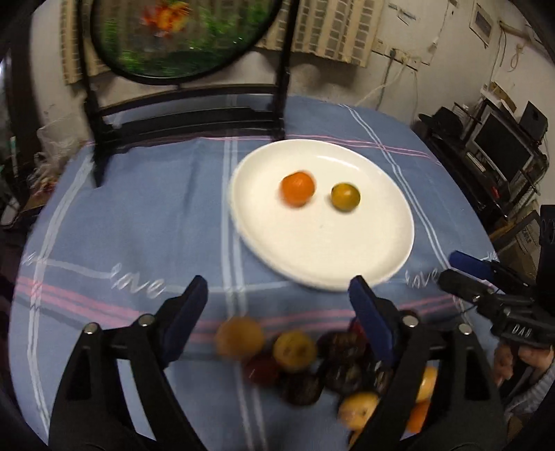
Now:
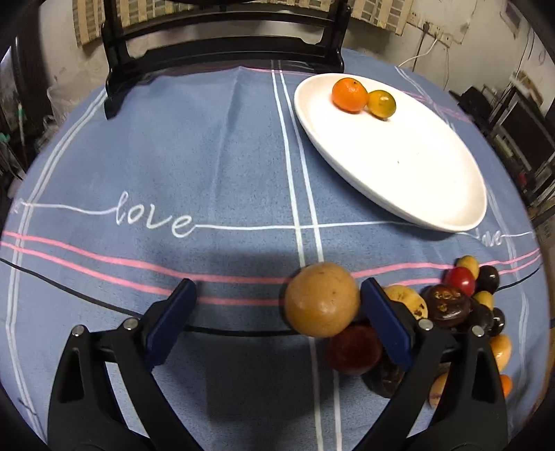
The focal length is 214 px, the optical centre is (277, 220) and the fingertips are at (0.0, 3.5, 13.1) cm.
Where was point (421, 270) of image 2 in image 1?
[328, 318]
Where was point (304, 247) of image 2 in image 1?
[233, 302]
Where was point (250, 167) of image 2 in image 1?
[200, 244]
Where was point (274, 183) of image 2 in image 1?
[215, 257]
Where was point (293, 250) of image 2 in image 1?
[224, 305]
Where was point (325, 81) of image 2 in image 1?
[260, 158]
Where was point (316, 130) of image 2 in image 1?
[243, 217]
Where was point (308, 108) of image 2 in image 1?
[240, 195]
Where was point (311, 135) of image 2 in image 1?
[236, 224]
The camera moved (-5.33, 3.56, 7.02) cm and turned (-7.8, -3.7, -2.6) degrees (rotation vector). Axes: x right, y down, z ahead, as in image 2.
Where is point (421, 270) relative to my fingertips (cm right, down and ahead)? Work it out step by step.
Same point in image 1: (328, 318)
Lens distortion: too large to triangulate
Estimated depth ≈ 14.4 cm
Right of the camera ≈ 12.0 cm
Down from the camera ≈ 4.2 cm
Offset = (right, down, depth) - fingertips = (12.0, 4.2, 14.4) - (0.0, 3.5, 13.1) = (12.0, 0.7, 1.3) cm
Is that point where the fingertips would close? no
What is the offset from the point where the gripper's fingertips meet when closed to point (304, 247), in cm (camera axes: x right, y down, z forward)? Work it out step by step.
Same point in image 1: (233, 302)
Lens distortion: too large to triangulate
Estimated depth ≈ 14.4 cm
Right of the camera = (x - centre x) · depth / focal length = (304 - 277) · 14.4 / 214 = 1.8 cm
Down from the camera = (y - centre y) · depth / focal length = (247 - 220) · 14.4 / 214 = 1.8 cm
Offset = (right, down, depth) - fingertips = (1.8, 1.8, 14.4) - (0.0, 3.5, 13.1) = (1.8, -1.7, 1.3) cm
Is that point where the fingertips would close? no
